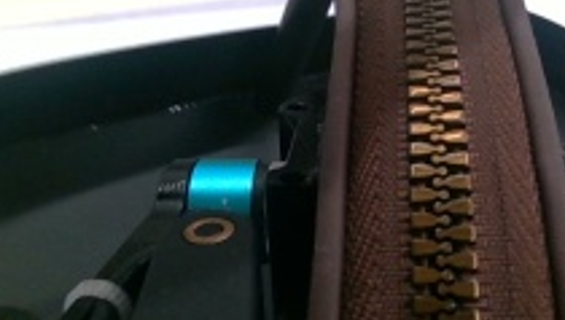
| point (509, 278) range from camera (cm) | 6.8 |
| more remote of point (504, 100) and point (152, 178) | point (152, 178) |
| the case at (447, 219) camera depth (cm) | 7.1 |
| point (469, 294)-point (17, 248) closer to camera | point (469, 294) |
